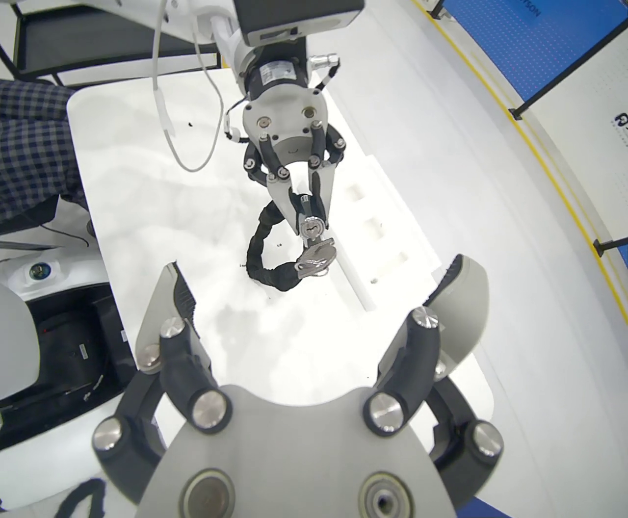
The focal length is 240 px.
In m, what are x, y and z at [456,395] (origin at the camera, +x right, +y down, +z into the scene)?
(0.054, 0.052, 0.078)

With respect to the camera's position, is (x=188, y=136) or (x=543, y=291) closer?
(x=188, y=136)

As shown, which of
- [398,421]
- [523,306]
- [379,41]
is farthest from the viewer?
[379,41]

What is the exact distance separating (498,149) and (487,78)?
3.437ft

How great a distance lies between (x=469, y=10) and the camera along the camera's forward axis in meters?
2.117

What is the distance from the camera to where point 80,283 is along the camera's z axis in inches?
21.79

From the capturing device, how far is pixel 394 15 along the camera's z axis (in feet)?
7.125

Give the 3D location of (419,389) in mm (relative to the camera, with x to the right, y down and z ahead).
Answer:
(33, 41, 64)

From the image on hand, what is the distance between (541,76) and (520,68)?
21.0 cm

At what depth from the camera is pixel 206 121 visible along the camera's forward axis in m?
0.507

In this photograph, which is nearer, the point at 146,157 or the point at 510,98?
the point at 146,157

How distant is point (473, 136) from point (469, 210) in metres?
0.778

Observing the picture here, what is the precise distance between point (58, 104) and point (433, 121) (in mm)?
2124

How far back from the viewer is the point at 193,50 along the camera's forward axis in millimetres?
809

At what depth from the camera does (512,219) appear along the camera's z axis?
1653mm

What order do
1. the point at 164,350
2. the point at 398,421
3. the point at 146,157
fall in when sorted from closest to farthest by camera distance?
the point at 398,421, the point at 164,350, the point at 146,157

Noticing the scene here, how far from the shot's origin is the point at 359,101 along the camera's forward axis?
1.590 metres

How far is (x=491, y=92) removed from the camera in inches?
86.03

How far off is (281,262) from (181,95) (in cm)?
43.8

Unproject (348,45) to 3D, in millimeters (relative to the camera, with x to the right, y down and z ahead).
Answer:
(352, -1621, 1776)

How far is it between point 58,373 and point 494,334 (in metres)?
1.903

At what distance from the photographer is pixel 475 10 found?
81.32 inches

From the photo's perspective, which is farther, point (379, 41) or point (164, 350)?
point (379, 41)
